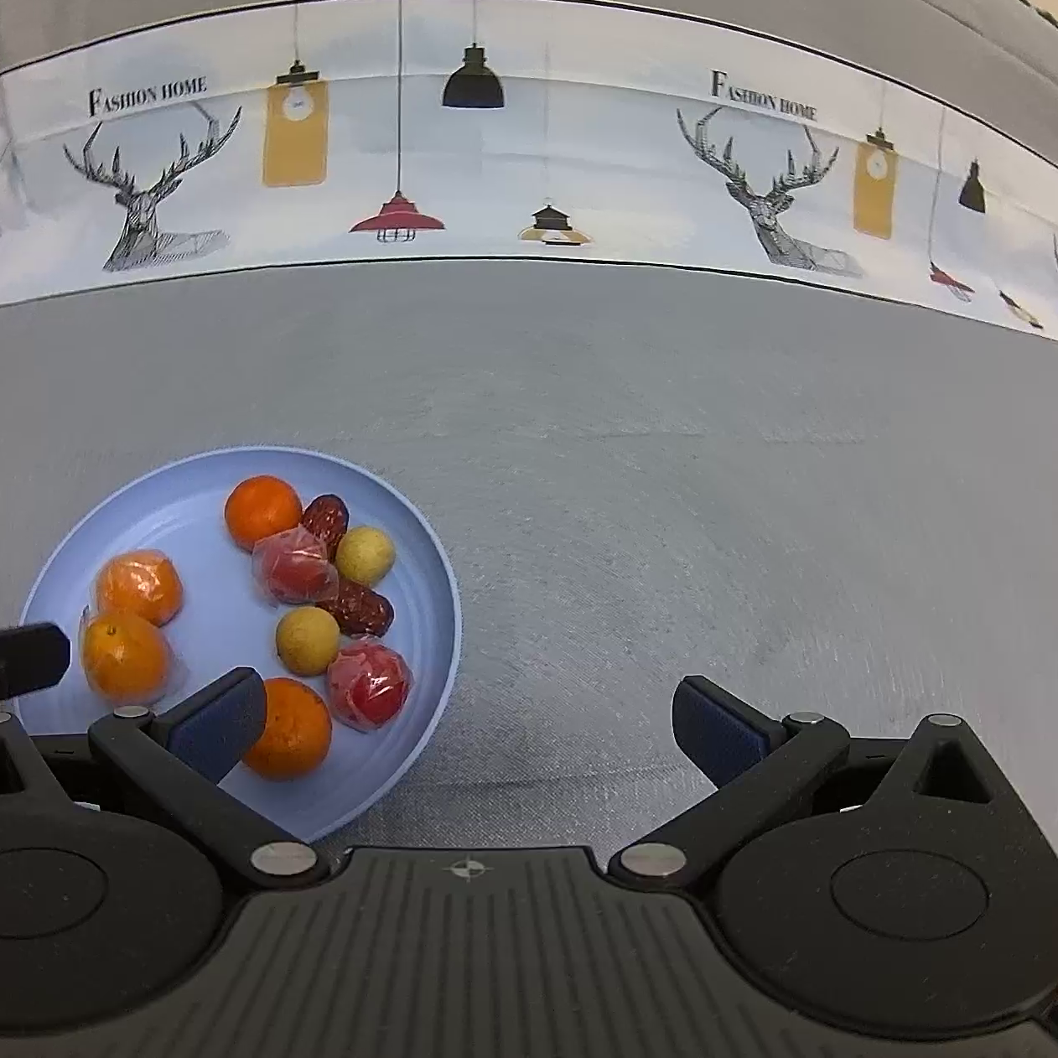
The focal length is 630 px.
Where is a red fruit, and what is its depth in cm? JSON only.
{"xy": [370, 677], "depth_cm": 22.5}
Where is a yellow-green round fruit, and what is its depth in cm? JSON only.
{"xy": [305, 635], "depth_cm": 23.6}
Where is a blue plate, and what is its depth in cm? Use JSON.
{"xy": [170, 510], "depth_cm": 29.1}
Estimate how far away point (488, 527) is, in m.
0.303
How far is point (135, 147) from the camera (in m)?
0.472
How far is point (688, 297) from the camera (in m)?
0.446
